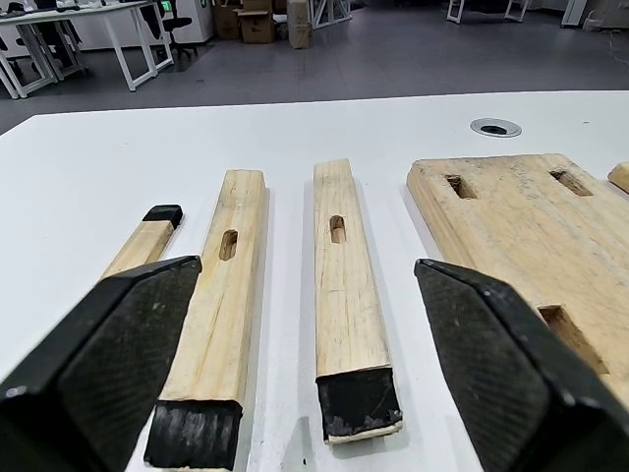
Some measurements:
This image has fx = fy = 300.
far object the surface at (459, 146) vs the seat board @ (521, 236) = surface at (459, 146)
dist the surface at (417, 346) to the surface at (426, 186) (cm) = 13.9
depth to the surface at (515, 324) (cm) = 5.7
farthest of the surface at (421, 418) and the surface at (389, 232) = surface at (389, 232)
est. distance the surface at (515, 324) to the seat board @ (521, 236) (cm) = 17.0
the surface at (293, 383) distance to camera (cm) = 15.7
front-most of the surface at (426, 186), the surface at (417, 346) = surface at (417, 346)
